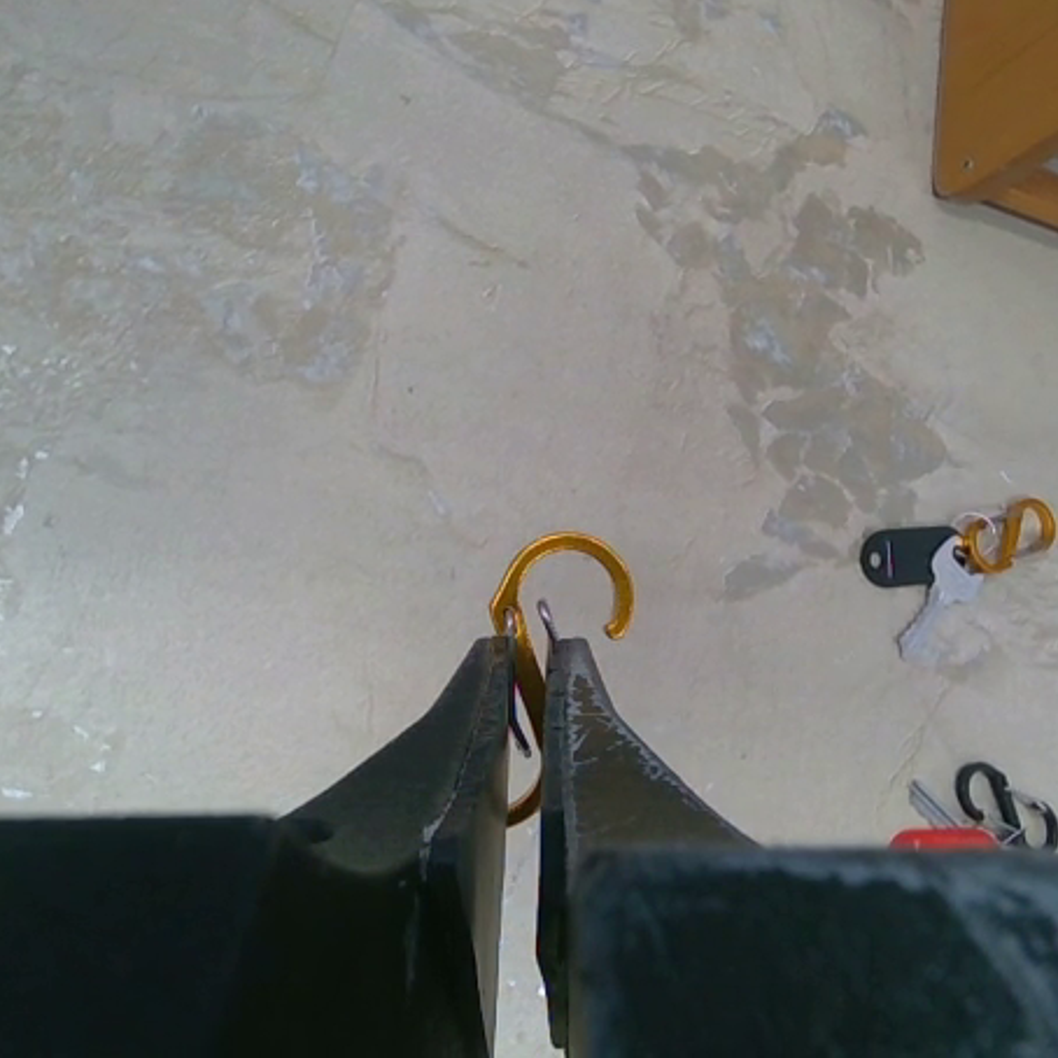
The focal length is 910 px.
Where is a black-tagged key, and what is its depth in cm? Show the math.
Position in the image: (896, 555)
Edge pixels: (907, 527), (907, 586)
Span in the image = 586 − 527 = 59 px
True span ≈ 2.2 cm
Distance = focal length × true span ÷ span in the image = 910 × 2.2 ÷ 59 = 33.9 cm
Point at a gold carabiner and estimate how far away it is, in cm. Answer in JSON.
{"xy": [1010, 520], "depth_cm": 36.5}
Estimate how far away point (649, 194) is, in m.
0.334
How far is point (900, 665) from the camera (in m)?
0.344
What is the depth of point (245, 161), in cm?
28.7
